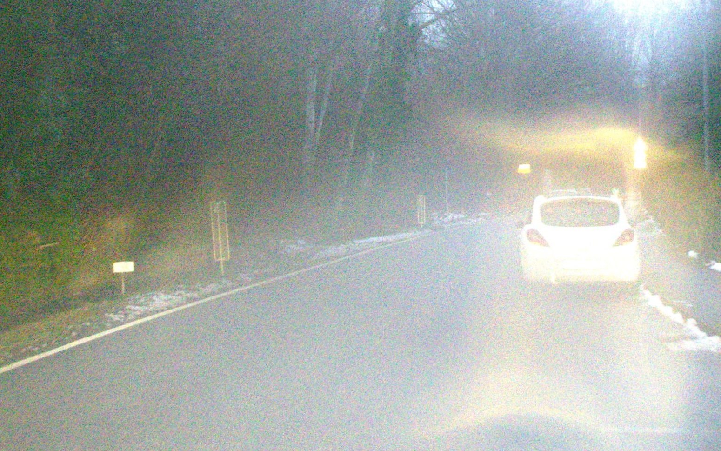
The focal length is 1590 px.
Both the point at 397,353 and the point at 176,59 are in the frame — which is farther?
the point at 176,59

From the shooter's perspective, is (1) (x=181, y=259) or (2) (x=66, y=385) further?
(1) (x=181, y=259)

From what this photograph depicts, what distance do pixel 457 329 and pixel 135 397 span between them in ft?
22.3

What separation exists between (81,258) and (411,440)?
17.2m

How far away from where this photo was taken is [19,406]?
11199mm

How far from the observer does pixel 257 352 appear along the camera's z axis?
15.1m

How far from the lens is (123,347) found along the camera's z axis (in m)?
15.3

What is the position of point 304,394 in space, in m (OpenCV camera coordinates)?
(-0.42, 1.25, 11.86)

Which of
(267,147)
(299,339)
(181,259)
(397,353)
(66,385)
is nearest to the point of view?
(66,385)

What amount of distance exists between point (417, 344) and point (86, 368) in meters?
3.52

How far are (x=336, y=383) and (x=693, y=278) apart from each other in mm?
12614

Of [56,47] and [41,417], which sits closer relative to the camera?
[41,417]

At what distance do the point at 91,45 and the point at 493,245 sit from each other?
6.95m

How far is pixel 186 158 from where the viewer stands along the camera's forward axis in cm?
3860

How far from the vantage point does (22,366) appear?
13833 mm

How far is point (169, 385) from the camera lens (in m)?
12.5

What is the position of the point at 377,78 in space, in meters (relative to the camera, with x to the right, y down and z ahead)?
(0.62, -5.11, 55.69)

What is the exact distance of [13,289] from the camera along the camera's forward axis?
74.9 ft

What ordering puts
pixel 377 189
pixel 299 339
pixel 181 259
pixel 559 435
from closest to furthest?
pixel 559 435 < pixel 299 339 < pixel 181 259 < pixel 377 189

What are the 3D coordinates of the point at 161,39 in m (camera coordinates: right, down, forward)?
(-3.31, -3.07, 26.46)

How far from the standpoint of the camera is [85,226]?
26.1m

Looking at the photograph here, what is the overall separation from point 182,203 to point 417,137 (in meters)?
29.0

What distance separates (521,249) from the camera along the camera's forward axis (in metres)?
22.5
